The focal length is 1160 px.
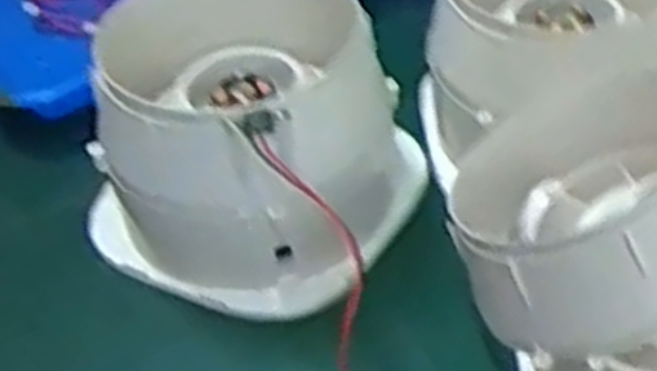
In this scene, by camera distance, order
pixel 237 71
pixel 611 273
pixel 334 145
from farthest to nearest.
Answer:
pixel 237 71
pixel 334 145
pixel 611 273

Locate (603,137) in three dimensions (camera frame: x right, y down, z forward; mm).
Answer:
(118, -20, 489)

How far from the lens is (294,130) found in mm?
471

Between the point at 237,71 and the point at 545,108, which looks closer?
the point at 545,108

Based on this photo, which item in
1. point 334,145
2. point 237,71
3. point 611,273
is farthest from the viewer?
point 237,71

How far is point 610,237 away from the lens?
399mm

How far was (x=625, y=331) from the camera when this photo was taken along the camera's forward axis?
405 millimetres

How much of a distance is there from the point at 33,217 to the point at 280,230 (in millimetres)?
145

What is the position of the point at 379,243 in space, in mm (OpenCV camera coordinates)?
(24, 27, 540)

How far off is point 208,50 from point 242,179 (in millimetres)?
95

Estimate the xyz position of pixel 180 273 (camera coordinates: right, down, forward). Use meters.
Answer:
(-0.065, 0.039, 0.528)

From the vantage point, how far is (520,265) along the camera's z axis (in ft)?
1.347

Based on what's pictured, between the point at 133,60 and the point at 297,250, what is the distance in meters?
0.118

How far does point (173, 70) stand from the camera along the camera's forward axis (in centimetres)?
55.7

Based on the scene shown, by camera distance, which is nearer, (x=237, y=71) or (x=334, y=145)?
(x=334, y=145)

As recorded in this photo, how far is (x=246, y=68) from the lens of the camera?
540mm

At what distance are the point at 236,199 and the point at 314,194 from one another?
32mm

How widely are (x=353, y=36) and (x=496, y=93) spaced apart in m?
0.066

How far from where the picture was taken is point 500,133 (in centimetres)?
48.8

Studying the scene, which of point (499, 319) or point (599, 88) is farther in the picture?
point (599, 88)

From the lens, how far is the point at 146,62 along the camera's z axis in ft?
1.803

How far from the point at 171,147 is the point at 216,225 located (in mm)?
38

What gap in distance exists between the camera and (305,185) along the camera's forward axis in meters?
0.481
